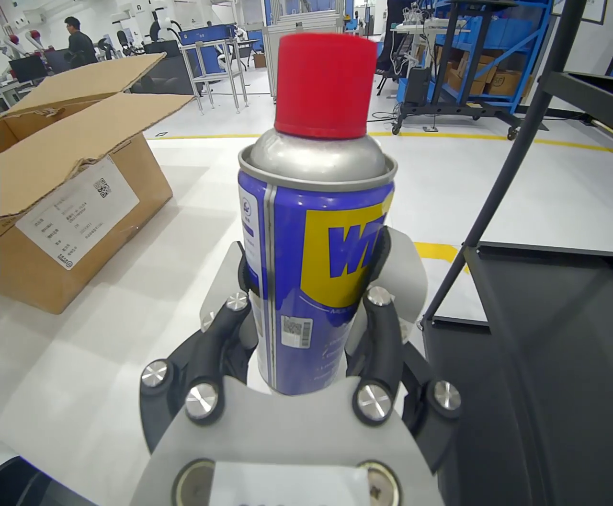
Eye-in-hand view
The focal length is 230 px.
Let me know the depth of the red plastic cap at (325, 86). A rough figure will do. 6 cm, roughly.
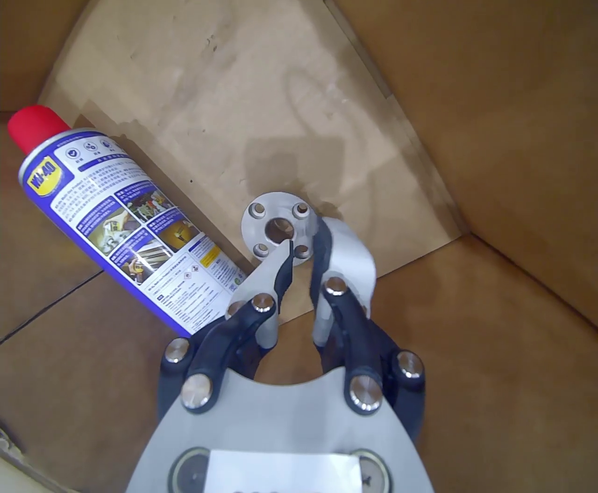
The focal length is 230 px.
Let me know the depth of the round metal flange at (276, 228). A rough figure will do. 17 cm, roughly.
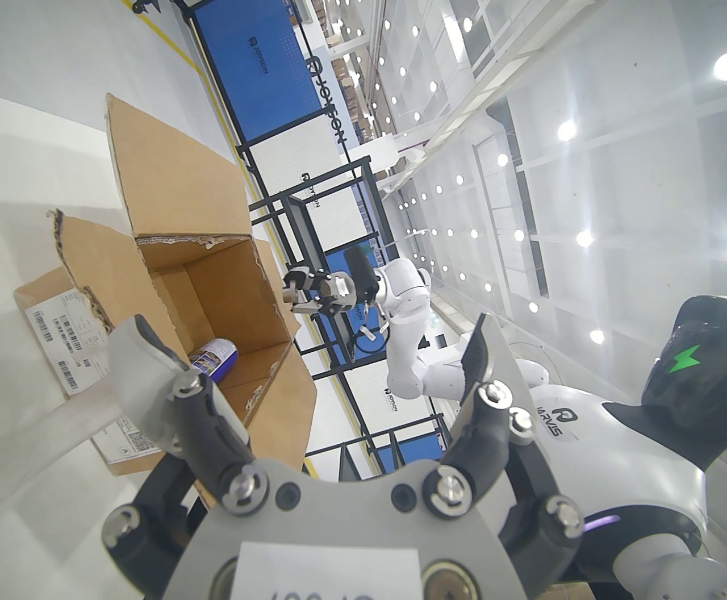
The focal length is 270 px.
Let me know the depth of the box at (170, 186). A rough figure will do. 28 cm, roughly.
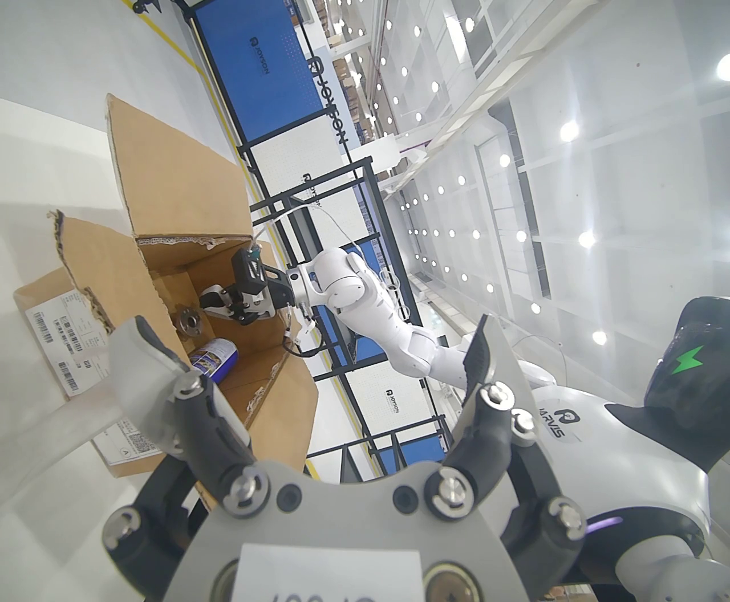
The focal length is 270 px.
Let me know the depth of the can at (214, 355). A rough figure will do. 45 cm, roughly.
